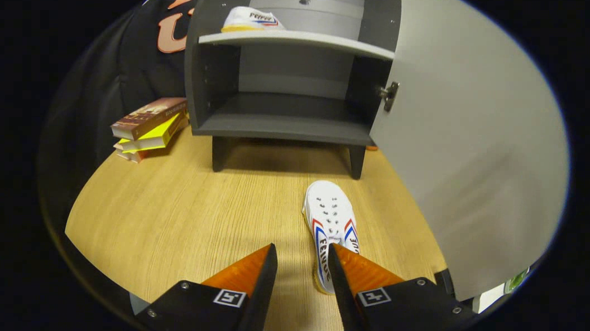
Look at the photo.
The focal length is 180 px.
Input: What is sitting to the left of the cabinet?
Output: A small stack of books is next to the cabinet on its left.
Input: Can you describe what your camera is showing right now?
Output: My gripper is reaching toward a white shoe on a wooden surface, in front of an open dark grey cabinet with another white item on its upper shelf and a stack of books to the left.
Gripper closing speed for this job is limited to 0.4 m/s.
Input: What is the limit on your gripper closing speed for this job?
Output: The gripper closing speed is limited to 0.4 m/s.
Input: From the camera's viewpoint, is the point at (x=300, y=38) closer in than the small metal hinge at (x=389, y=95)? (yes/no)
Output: Yes
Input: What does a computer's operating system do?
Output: It manages the computer's hardware and lets other programs run on it.
